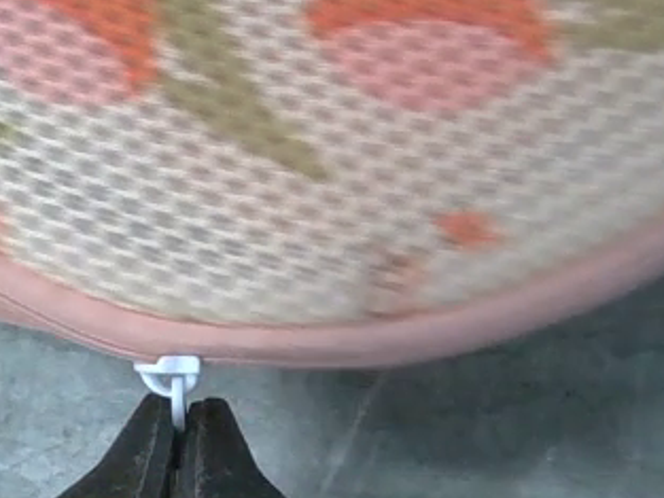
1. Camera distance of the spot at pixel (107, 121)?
0.123 m.
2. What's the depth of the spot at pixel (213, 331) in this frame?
0.122 m.
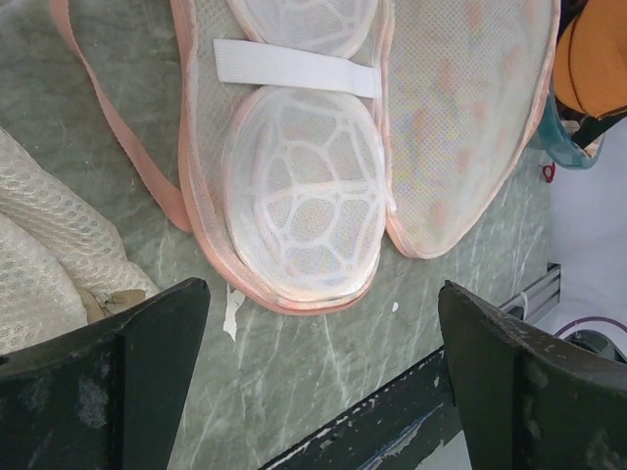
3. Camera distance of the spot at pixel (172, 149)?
0.236 m.
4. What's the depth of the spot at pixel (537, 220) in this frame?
0.629 m.
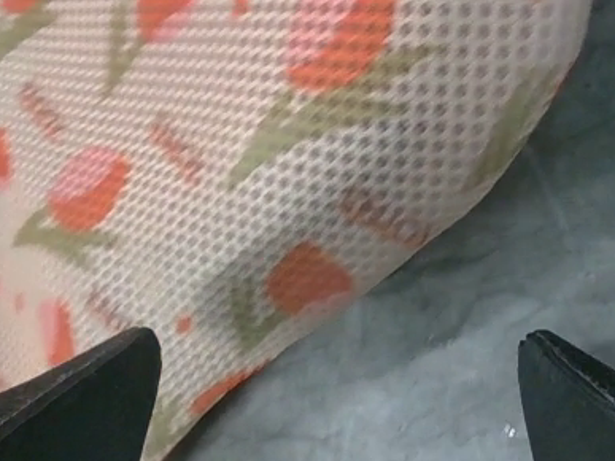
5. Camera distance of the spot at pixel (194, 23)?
0.155 m.
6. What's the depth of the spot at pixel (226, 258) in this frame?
0.154 m.
